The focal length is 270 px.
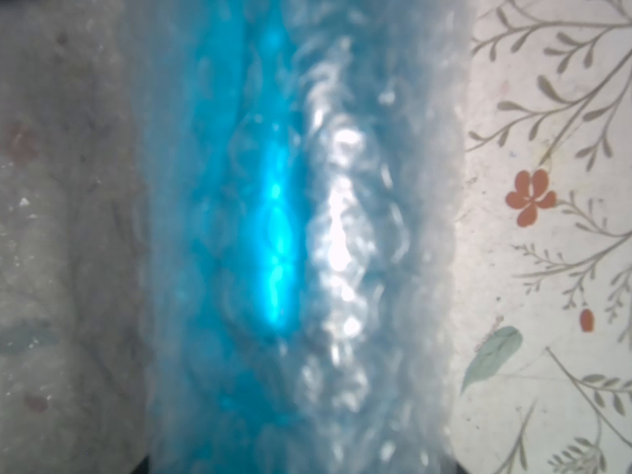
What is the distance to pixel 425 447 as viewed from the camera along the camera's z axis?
104 mm

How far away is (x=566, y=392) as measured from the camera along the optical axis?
0.110 m

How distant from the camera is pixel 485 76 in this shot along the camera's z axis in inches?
3.95

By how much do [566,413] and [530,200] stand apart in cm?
7.8

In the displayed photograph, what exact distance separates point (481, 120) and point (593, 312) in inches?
3.14

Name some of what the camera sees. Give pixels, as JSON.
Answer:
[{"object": "wrapped bottle", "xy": [270, 229]}]

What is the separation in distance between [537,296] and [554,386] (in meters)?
0.034

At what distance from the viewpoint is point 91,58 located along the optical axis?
89 mm

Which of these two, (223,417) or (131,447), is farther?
(131,447)

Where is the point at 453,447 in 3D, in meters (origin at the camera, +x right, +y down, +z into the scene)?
(0.052, 0.076, 0.108)

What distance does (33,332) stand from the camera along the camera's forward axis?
9.3cm

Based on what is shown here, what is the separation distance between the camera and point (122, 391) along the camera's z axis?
9.7cm

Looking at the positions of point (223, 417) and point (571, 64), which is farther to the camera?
point (571, 64)

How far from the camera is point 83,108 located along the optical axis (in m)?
0.090

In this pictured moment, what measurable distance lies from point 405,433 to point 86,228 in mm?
120

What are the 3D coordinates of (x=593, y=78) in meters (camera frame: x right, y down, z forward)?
(0.098, -0.053, 0.103)

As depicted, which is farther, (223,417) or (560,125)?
(560,125)

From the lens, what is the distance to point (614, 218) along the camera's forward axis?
107 millimetres
